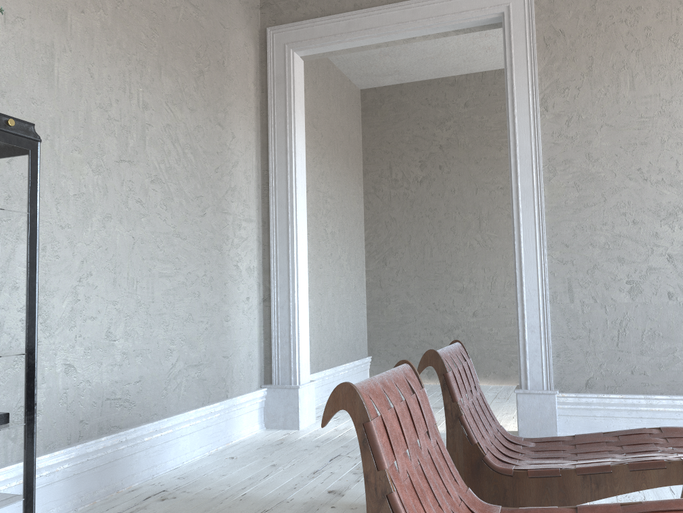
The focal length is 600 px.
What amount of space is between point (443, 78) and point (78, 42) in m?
4.39

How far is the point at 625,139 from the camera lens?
11.9ft

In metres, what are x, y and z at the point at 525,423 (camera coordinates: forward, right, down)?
(3.68, 1.15, 1.04)

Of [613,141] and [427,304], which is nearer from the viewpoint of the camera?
[613,141]

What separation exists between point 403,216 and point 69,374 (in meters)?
4.36

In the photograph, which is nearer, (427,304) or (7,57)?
(7,57)

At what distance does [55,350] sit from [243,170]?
78.0 inches

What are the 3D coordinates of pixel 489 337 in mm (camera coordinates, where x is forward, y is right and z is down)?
(6131, 1534, 835)

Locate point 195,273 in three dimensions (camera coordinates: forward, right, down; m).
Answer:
(3.67, -0.89, 0.10)

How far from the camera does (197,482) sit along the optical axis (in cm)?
306

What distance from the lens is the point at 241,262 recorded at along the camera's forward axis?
13.7 ft

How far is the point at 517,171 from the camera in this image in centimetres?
382

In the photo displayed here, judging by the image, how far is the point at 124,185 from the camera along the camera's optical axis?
3142 mm

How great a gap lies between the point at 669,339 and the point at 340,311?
10.2 feet

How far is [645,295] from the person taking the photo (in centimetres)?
353

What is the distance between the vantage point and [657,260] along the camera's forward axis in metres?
3.52

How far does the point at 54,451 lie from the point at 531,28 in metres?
3.60

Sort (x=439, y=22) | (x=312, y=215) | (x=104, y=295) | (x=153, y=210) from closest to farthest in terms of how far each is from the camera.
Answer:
(x=104, y=295) → (x=153, y=210) → (x=439, y=22) → (x=312, y=215)

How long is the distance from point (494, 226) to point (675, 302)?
2.80 m

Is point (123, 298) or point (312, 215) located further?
point (312, 215)

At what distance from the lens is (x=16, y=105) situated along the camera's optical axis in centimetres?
256

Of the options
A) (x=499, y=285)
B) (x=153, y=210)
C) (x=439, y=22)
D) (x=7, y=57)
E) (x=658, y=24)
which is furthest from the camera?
(x=499, y=285)

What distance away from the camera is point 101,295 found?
2.95m
